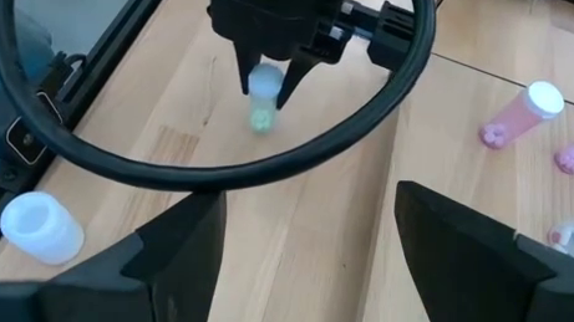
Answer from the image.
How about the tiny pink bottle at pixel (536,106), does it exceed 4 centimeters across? Nope
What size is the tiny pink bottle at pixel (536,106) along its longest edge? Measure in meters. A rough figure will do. 0.07 meters
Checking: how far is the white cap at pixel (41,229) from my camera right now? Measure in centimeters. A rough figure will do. 23 centimeters
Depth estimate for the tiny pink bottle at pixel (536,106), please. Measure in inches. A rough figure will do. 11 inches
